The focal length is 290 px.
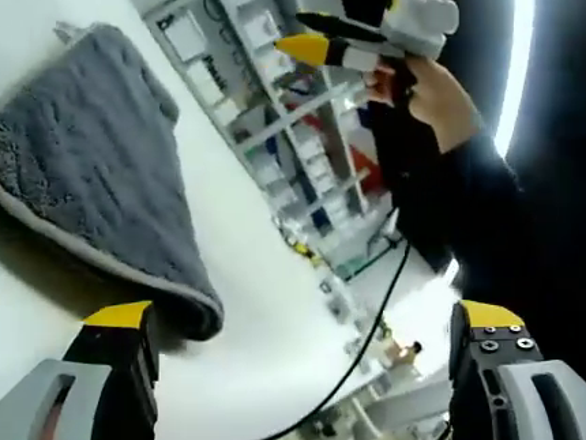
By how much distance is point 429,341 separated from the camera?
5.112 meters

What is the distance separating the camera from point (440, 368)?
187.30 inches

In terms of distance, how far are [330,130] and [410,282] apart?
13.200ft

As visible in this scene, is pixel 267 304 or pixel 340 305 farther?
pixel 340 305

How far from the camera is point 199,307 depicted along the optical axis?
0.163m

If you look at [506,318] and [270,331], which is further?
[270,331]

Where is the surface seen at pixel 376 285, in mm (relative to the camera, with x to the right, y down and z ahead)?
(1787, 1448, 5996)

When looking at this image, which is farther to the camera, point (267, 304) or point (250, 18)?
point (250, 18)

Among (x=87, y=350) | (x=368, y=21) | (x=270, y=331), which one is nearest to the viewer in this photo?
(x=87, y=350)

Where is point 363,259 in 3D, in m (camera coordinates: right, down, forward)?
(0.555, 0.323, 2.260)

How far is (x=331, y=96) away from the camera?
2.695 meters

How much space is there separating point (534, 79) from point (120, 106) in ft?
9.061

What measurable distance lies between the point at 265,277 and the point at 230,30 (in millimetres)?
2703

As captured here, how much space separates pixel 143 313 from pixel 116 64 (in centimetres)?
25.4

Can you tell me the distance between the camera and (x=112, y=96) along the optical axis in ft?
0.618

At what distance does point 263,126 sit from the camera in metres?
3.376

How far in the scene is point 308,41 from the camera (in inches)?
8.82

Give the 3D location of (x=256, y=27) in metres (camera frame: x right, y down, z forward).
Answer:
(-0.292, -1.462, 1.864)

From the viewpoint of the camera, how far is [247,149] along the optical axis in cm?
273.7

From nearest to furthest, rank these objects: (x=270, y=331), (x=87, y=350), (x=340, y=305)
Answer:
(x=87, y=350)
(x=270, y=331)
(x=340, y=305)

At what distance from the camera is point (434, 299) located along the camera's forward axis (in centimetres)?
552.8

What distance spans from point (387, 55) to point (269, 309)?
353mm

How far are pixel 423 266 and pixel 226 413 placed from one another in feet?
21.333
